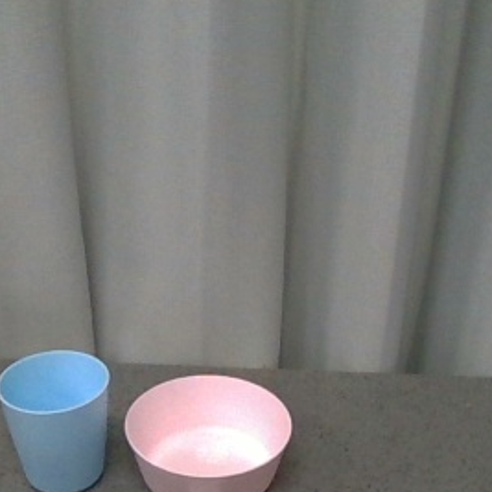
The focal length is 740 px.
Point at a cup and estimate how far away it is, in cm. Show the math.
Position in the image: (54, 421)
Opposite edges: (6, 423), (105, 423)
Span in pixels = 105 - 6 = 99 px
Actual span ≈ 6.7 cm
Depth = focal length · actual span / span in pixels = 740 · 6.7 / 99 = 50.1 cm
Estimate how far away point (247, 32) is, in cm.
53.5
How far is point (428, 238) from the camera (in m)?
0.646
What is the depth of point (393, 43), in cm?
53.5
